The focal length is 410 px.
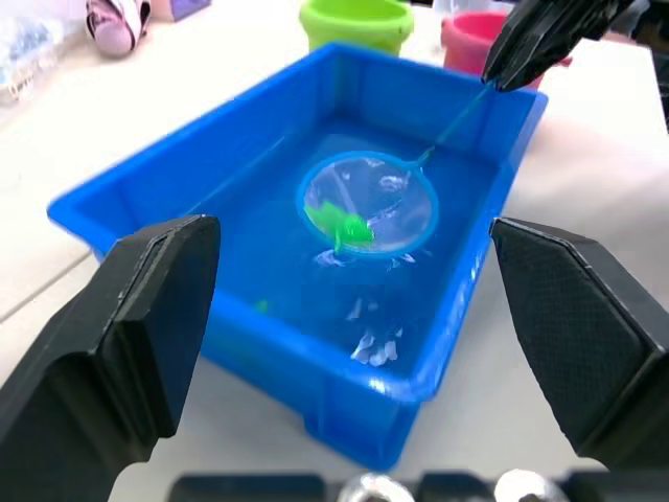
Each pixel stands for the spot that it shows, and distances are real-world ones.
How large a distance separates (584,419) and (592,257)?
0.03 metres

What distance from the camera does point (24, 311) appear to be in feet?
0.78

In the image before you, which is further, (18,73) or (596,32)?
(18,73)

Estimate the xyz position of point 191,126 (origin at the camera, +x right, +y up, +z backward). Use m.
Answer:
(-0.089, 0.078, -0.262)

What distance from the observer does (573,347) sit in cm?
6.8

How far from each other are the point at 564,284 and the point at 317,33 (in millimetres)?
406

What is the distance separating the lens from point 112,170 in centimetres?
22.7

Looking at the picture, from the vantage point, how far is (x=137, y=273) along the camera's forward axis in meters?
0.06

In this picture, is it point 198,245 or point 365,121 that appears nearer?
point 198,245

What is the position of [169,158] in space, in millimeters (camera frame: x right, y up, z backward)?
(-98, 54, -249)

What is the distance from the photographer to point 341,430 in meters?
0.18

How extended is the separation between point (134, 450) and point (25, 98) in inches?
20.26

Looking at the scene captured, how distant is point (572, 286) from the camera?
2.66 inches

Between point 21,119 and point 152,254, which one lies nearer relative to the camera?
point 152,254

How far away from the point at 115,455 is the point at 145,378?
0.51 inches

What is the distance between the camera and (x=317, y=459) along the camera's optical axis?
0.19m

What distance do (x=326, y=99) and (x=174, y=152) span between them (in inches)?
7.20

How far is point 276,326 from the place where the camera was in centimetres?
15.6

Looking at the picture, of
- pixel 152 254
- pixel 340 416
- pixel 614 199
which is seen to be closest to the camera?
pixel 152 254

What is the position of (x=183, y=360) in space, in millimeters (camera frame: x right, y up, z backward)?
(-25, -20, -70)

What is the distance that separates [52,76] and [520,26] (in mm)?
513

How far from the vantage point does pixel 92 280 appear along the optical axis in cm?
6.2

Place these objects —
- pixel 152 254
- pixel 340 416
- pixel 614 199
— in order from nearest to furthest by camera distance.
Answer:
pixel 152 254 → pixel 340 416 → pixel 614 199
